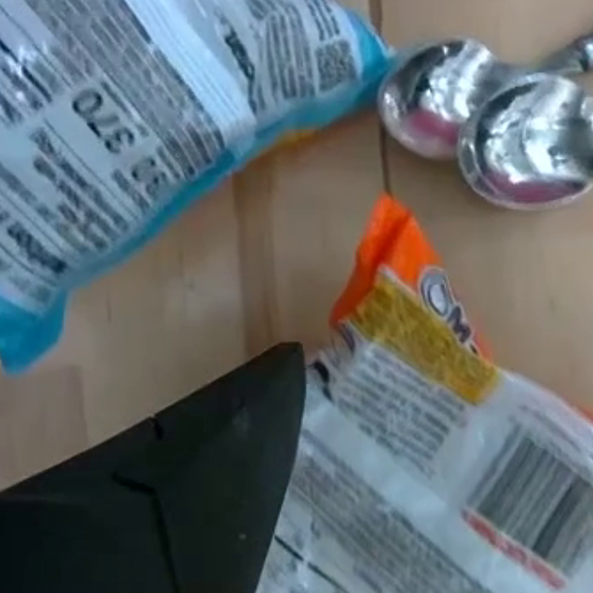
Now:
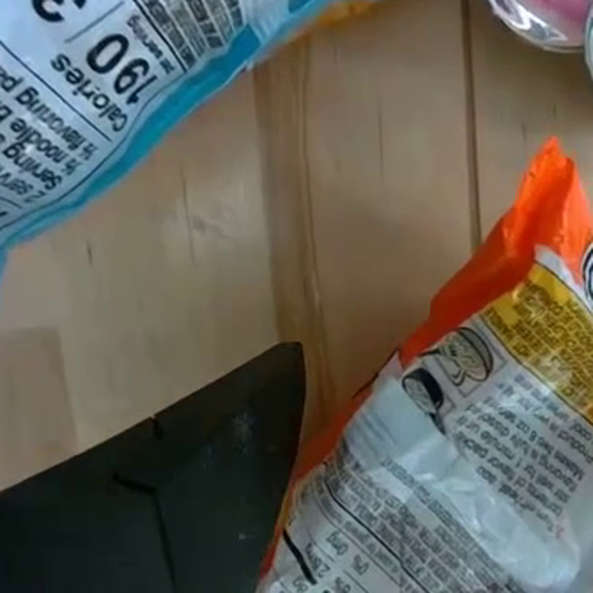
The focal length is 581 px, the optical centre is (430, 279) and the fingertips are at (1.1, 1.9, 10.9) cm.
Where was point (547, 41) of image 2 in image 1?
[432, 154]
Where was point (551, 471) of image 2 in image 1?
[420, 427]
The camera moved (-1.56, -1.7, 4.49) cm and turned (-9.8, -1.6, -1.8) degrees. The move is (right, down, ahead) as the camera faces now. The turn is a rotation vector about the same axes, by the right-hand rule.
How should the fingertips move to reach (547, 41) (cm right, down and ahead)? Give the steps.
Match in image 1: (432, 154)
Lens distortion: small
Without the rotation = (432, 154) rotated by (9.8, 1.6, 1.8) degrees = (455, 45)
Shift in x = 455 − 547 = -92 px
Pixels from centre = 455 − 430 = 25 px
Depth = (focal length × move right − pixels from centre × move ahead) ÷ shift = (581 × (-1.56) − 25 × 4.49) ÷ (-92) = (-906.36 − 112.25) ÷ (-92) = -1018.61 ÷ (-92) = 11.1 cm
Right of the camera = (x − centre x) × depth ÷ focal length = (547 − 430) × 11.1 ÷ 581 = 2.2 cm
Down from the camera = (y − centre y) × depth ÷ focal length = (41 − 279) × 11.1 ÷ 581 = -4.5 cm
Offset = (right, down, depth) − fingertips = (2.2, -4.5, 11.1) − (1.1, 1.9, 10.9) = (1.1, -6.4, 0.2) cm
Between the fingers? no
